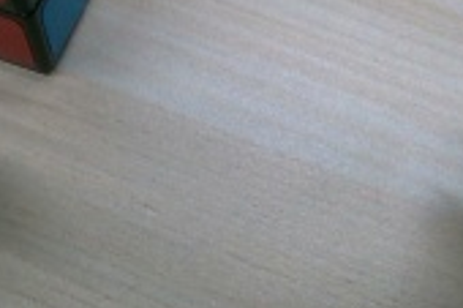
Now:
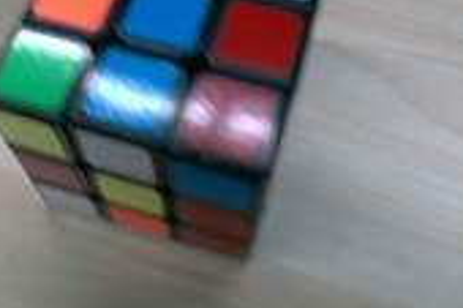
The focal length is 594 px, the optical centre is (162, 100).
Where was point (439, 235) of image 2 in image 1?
[314, 59]
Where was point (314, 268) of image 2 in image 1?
[139, 88]
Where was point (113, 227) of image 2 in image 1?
out of view
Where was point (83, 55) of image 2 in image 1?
out of view
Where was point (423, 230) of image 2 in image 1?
[294, 52]
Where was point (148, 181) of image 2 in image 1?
out of view
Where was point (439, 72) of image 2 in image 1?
out of view
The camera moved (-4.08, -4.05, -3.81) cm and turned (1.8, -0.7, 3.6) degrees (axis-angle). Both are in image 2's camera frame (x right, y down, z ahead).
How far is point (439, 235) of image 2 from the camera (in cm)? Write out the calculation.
Same point in image 1: (314, 59)
Lens distortion: small
Corrected for the turn = (314, 59) rotated by (-1.8, 0.7, -3.6) degrees = (319, 68)
Disparity in y = 68 − 235 = -167 px
Pixels from centre = 68 − 100 = -32 px
Depth = (focal length × move down − pixels from centre × move ahead) ÷ disparity = (594 × (-4.05) − (-32) × (-3.81)) ÷ (-167) = (-2405.7 − 121.92) ÷ (-167) = -2527.62 ÷ (-167) = 15.1 cm
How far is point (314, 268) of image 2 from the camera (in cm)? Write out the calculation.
Same point in image 1: (139, 88)
Lens distortion: small
Corrected for the turn = (139, 88) rotated by (-1.8, 0.7, -3.6) degrees = (146, 108)
Disparity in x = 146 − 314 = -168 px
Pixels from centre = 146 − 162 = -16 px
Depth = (focal length × move right − pixels from centre × move ahead) ÷ disparity = (594 × (-4.08) − (-16) × (-3.81)) ÷ (-168) = (-2423.52 − 60.96) ÷ (-168) = -2484.48 ÷ (-168) = 14.8 cm
